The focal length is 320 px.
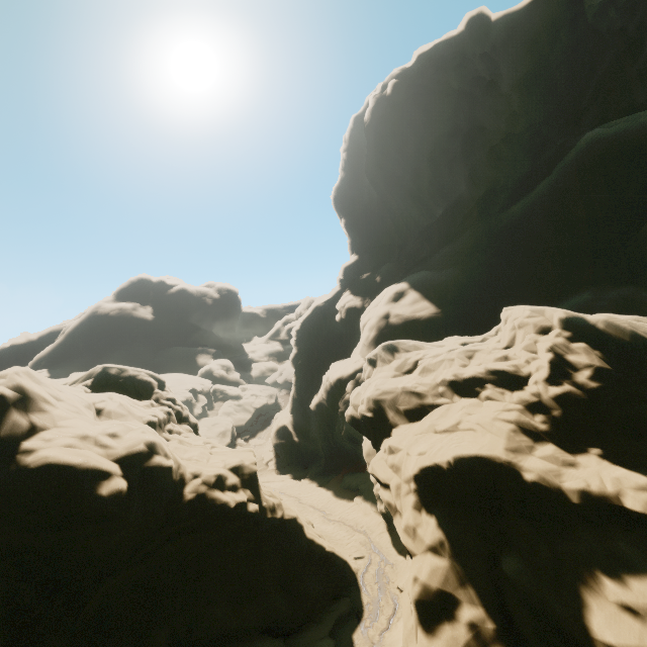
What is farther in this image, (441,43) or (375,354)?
(441,43)

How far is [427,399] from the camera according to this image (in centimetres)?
1453

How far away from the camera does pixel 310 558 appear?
1452 centimetres

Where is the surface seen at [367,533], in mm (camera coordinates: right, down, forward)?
(2838, 13536, 20875)

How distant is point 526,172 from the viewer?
31.7 metres

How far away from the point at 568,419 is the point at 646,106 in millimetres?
36465

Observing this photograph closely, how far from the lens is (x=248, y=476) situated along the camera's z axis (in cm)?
1380

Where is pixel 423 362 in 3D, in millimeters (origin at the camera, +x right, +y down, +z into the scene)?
(5108, 1996, 16594)

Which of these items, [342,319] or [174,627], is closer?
[174,627]

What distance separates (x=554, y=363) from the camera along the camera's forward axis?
1158 centimetres

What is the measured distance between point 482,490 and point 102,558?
37.6ft

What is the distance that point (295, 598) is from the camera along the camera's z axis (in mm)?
13375

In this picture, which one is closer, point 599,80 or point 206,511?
point 206,511

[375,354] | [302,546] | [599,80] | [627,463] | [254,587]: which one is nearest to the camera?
[627,463]

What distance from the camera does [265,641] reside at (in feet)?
38.3

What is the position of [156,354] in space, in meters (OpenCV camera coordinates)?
(-40.31, 7.43, 77.94)

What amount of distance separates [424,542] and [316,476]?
26725 mm

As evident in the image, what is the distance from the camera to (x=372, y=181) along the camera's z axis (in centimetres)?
3862

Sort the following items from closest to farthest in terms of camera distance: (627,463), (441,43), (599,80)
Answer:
(627,463), (599,80), (441,43)

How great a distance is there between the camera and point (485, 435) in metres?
11.2

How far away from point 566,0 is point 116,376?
165ft

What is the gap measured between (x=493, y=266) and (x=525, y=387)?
1767cm

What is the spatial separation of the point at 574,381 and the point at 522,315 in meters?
3.72
